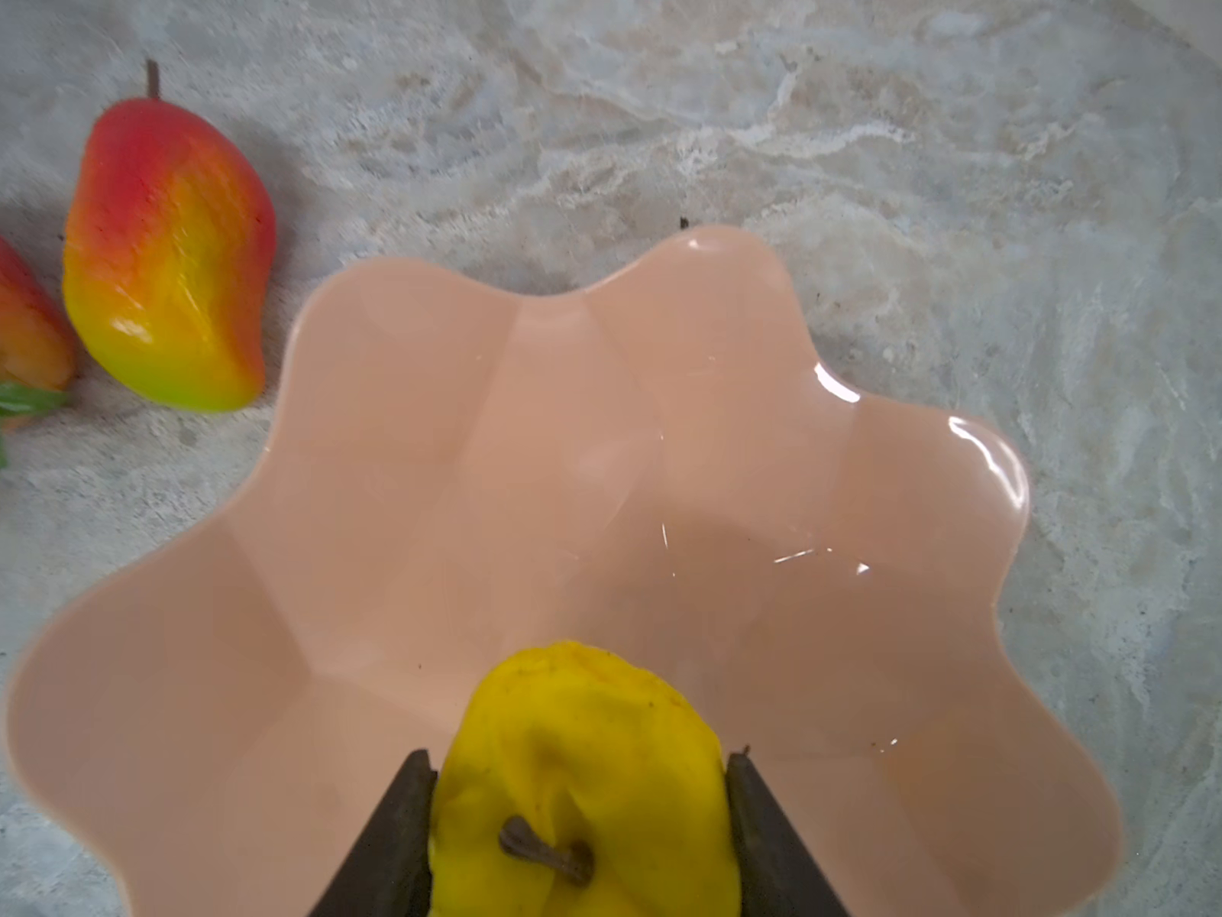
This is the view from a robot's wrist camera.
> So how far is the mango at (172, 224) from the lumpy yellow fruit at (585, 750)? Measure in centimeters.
17.2 cm
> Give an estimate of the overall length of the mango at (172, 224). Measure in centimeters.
8.2 cm
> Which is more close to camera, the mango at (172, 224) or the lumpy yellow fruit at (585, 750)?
The lumpy yellow fruit
